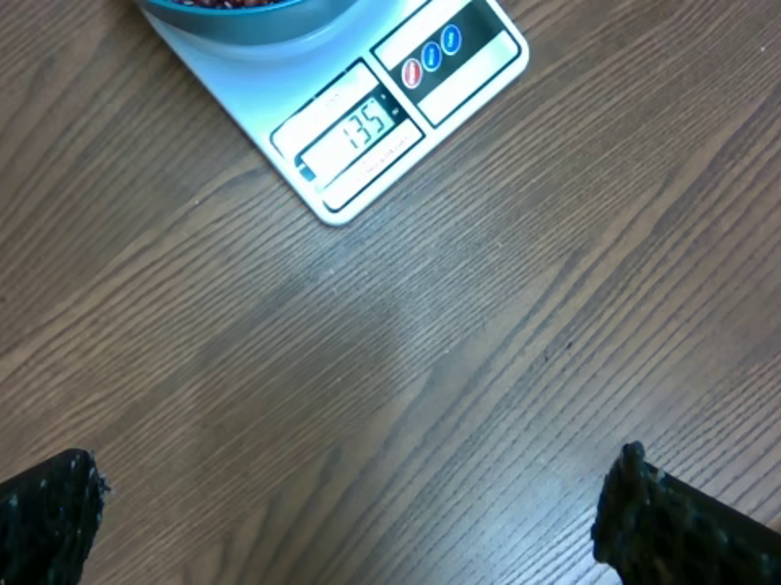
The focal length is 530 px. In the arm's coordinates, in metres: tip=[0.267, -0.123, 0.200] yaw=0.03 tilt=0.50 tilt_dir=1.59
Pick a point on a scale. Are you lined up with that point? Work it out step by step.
Scale: at (347, 98)
Going straight down, the gripper lands at: (355, 370)
Gap right in the picture: about -0.006 m
Gap up in the picture: about 0.149 m
Picture right, in the arm's axes = (cos(yaw), sin(yaw)) = (cos(0.03), sin(0.03)) = (1.000, 0.030)
Picture up, in the arm's axes = (-sin(yaw), cos(yaw)) = (-0.030, 1.000)
Move = gap right * picture right + gap up * picture up = -0.006 * (1.000, 0.030) + 0.149 * (-0.030, 1.000) = (-0.010, 0.149) m
New position = tip + move = (0.267, -0.123) + (-0.010, 0.149) = (0.257, 0.026) m
Distance to move = sqrt((-0.010)^2 + 0.149^2) = 0.149 m
Lined up (within 0.02 m)? 0.149 >= 0.02, so no
